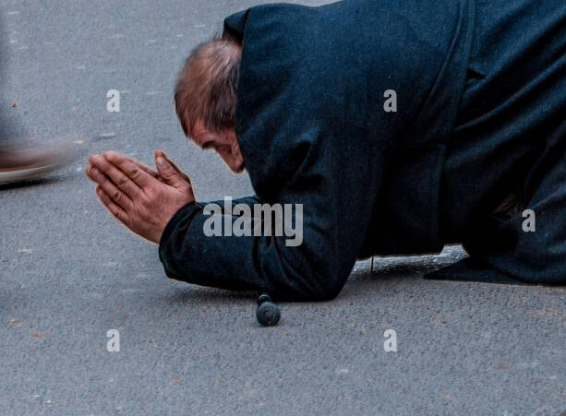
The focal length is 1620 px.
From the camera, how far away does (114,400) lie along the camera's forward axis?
3.23 metres

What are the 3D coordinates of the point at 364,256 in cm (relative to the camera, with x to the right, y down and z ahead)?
(19, 11, 370)

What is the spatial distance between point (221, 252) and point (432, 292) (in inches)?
20.1

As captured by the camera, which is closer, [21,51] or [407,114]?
[407,114]

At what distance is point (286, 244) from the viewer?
3586 mm

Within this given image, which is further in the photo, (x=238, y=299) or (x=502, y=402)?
(x=238, y=299)

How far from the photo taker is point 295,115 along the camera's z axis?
346 cm

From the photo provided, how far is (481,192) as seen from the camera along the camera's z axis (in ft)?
12.0

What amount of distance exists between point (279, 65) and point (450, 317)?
2.21 feet

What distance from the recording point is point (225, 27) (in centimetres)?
363

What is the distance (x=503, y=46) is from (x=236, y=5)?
2953mm

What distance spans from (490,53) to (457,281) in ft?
1.85

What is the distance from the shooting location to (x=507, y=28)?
3.62 meters

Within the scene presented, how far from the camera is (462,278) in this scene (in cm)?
382

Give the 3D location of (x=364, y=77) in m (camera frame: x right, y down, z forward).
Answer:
(0.17, -0.28, 3.48)

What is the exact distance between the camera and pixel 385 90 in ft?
11.5

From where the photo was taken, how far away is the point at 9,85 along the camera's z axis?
5.56 m

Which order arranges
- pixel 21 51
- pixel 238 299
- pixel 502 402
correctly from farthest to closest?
pixel 21 51 > pixel 238 299 > pixel 502 402

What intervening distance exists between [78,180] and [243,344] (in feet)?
4.45

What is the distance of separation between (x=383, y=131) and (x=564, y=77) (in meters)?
0.44

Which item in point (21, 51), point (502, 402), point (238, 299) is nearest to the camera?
point (502, 402)

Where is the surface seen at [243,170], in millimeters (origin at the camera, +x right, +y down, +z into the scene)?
(-88, -83, 3582)
